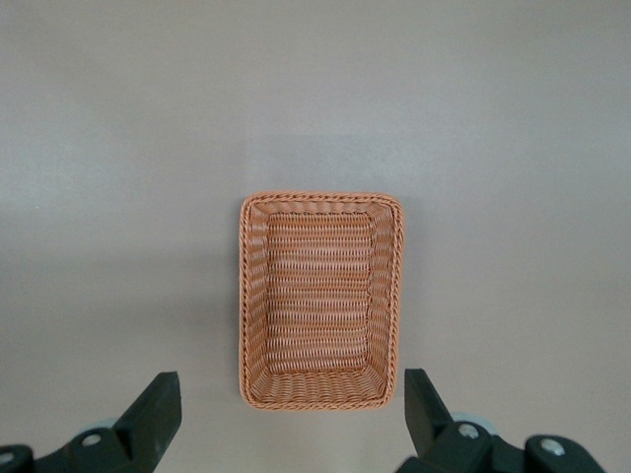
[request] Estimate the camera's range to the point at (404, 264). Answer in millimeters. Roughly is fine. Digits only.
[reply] 638
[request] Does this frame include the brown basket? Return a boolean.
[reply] True
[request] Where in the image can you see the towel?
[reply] Not found.
